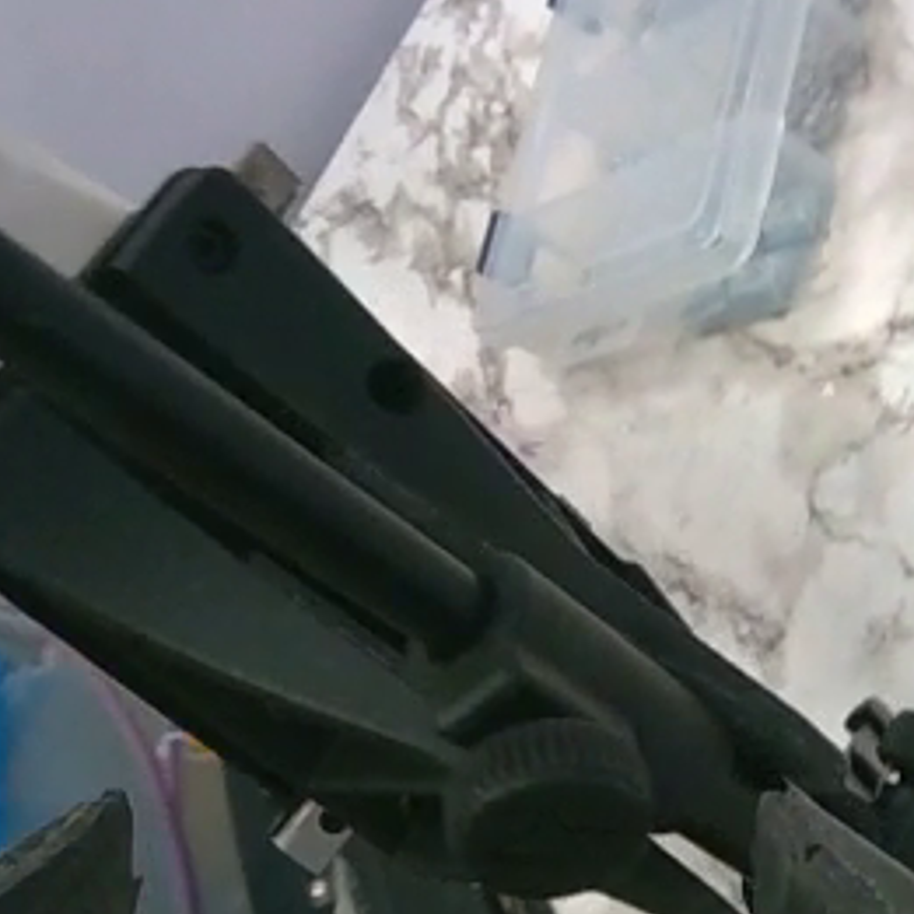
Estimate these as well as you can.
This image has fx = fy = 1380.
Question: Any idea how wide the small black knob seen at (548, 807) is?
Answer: about 21 millimetres

